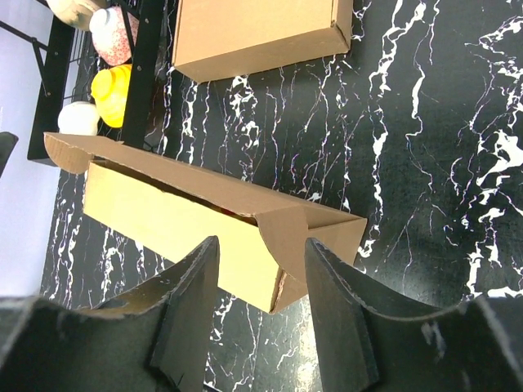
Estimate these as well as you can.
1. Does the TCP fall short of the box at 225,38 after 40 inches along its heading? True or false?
false
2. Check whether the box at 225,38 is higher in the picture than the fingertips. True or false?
true
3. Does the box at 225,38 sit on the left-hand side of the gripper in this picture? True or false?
true
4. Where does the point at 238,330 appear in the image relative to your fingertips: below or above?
below
